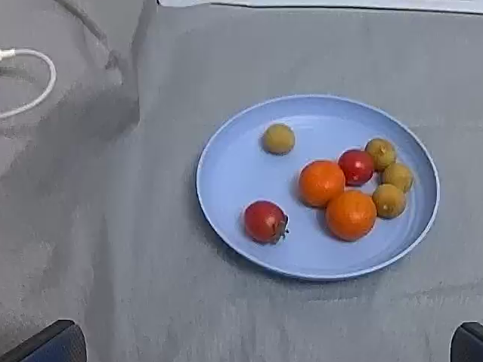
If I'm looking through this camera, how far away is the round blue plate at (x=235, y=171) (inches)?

Maybe 18.4 inches.

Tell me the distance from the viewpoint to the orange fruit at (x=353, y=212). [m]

Depth: 0.412 metres.

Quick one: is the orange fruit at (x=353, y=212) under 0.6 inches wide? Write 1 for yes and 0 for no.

0

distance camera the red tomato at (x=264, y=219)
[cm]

Close to 41.4 centimetres.

